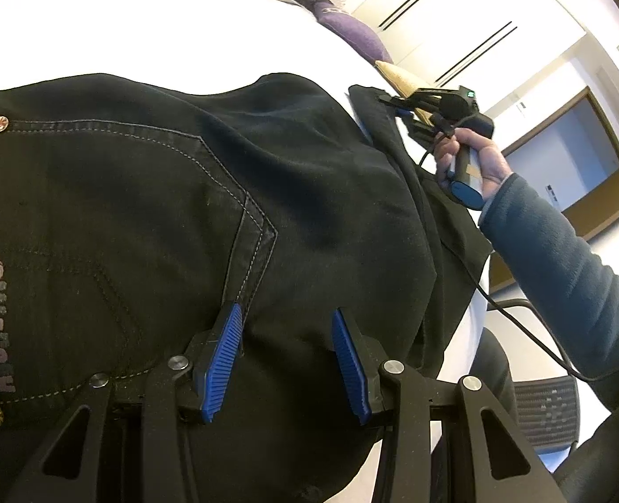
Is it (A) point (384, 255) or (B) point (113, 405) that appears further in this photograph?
(A) point (384, 255)

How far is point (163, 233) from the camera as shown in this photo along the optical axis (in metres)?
0.111

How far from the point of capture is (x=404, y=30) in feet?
5.631

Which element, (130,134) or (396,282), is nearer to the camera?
(130,134)

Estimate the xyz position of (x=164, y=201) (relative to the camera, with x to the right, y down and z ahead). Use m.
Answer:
(-0.069, -0.024, 0.116)

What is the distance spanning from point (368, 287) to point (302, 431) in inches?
3.55

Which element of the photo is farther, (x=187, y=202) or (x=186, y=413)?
(x=187, y=202)

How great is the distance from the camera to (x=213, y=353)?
79 millimetres

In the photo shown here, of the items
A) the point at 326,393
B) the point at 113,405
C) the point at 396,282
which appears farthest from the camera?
the point at 396,282

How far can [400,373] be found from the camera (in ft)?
0.248

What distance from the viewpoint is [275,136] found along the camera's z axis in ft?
0.584

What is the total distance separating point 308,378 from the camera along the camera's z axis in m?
0.117

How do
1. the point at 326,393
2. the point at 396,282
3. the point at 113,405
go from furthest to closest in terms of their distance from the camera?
1. the point at 396,282
2. the point at 326,393
3. the point at 113,405

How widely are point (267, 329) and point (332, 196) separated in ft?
0.303

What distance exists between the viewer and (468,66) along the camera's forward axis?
5.177 feet

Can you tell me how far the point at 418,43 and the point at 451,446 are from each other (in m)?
2.634

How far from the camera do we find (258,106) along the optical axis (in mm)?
193

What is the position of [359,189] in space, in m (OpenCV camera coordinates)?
(0.035, -0.042, 0.184)

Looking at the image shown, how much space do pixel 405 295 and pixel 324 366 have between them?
7.2 cm

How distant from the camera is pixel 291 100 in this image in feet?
0.698

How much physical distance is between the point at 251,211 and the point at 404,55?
8.336ft

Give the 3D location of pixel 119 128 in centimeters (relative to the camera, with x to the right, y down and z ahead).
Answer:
(-10.4, -6.8, 11.3)

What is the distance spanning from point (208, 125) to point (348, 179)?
10.0 centimetres
